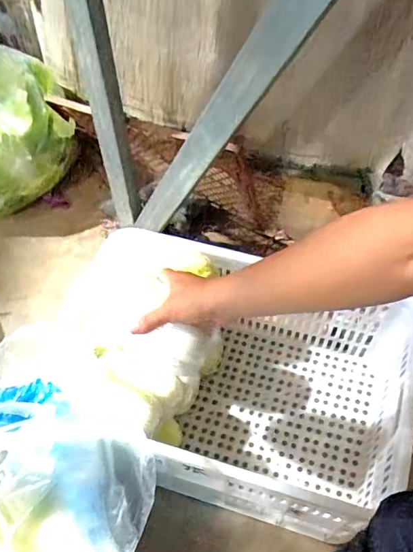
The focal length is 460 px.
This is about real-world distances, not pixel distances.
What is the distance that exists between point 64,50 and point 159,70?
0.27 metres

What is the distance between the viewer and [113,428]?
0.66 m

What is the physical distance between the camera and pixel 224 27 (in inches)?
38.36

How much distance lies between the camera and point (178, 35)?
1.02 meters

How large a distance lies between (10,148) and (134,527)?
0.92 metres

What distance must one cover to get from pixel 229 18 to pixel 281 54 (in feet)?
1.10

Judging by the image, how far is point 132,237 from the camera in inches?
35.70

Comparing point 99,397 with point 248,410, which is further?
point 248,410

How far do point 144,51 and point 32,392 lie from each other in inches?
29.88

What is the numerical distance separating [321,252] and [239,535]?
1.806ft

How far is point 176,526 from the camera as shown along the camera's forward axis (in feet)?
2.43

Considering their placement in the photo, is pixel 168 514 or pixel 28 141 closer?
pixel 168 514

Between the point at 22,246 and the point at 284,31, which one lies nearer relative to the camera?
the point at 284,31

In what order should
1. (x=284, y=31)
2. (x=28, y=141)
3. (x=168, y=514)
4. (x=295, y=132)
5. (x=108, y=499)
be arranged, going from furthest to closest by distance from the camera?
1. (x=28, y=141)
2. (x=295, y=132)
3. (x=168, y=514)
4. (x=284, y=31)
5. (x=108, y=499)

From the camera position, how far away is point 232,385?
953 millimetres

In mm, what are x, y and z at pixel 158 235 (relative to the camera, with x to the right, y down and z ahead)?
(-91, -59, 906)

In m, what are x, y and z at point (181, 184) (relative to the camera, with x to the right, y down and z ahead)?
(-0.048, -0.148, 0.899)

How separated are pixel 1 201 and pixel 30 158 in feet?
0.43

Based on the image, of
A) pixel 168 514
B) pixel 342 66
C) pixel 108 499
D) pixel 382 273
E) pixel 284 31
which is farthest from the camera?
pixel 342 66

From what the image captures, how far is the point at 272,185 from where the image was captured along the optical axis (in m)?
1.14

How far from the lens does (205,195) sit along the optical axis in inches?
46.95

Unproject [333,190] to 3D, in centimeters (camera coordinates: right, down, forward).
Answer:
(26.9, -16.0, 106.7)

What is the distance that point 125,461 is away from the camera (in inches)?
21.95
